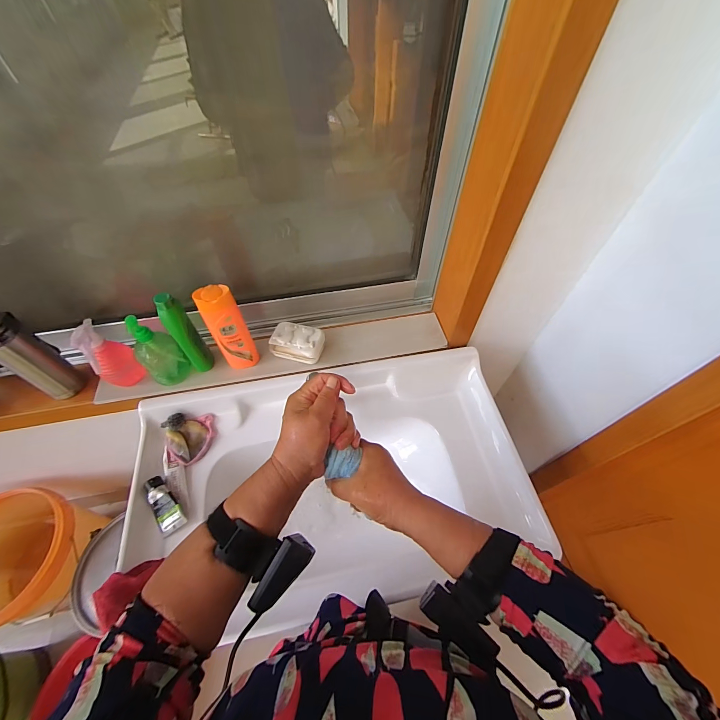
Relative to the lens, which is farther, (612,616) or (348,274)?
(348,274)

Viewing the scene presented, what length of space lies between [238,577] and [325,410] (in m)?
0.17

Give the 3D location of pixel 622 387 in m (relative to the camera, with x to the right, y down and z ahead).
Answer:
(0.565, 0.058, 0.710)

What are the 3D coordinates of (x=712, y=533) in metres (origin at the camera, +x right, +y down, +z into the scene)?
(0.745, 0.367, 0.699)

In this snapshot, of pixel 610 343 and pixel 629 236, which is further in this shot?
pixel 610 343

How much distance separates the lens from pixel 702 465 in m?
0.67

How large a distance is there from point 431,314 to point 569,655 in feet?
2.26

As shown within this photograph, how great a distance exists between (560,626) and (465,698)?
9.3cm

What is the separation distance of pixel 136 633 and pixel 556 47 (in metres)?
0.69

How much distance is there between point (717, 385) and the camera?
0.51m

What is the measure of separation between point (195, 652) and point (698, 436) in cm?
88.2

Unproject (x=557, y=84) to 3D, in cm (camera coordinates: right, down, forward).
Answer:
(23.3, -32.6, 39.0)

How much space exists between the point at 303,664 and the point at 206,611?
10.0cm

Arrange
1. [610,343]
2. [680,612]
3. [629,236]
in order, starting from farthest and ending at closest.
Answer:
[680,612], [610,343], [629,236]

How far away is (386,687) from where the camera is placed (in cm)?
23.1

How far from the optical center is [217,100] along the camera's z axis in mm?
1050

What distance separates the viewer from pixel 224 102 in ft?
3.54

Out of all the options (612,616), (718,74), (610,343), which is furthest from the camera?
(610,343)

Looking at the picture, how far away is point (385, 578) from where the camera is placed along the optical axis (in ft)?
2.26

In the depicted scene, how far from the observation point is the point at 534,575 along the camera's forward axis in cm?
28.1

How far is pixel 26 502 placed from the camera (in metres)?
1.05

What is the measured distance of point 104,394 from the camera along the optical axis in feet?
2.39

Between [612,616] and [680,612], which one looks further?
[680,612]
